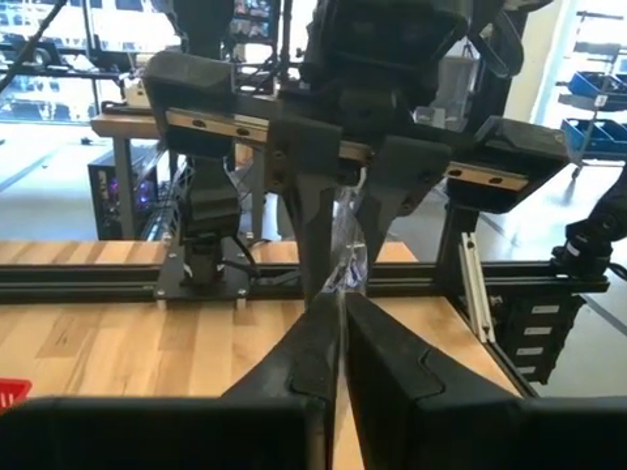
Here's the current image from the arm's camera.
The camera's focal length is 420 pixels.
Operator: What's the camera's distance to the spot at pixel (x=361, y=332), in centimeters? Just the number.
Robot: 8.4
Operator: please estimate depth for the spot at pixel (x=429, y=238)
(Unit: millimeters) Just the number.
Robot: 2764
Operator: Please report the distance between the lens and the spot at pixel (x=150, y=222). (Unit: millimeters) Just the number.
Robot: 2273
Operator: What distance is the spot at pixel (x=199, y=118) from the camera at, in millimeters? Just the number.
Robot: 186
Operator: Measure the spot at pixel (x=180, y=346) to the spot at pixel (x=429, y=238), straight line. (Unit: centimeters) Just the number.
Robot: 244.2
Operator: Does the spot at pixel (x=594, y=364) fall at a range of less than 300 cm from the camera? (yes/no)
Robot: Yes.
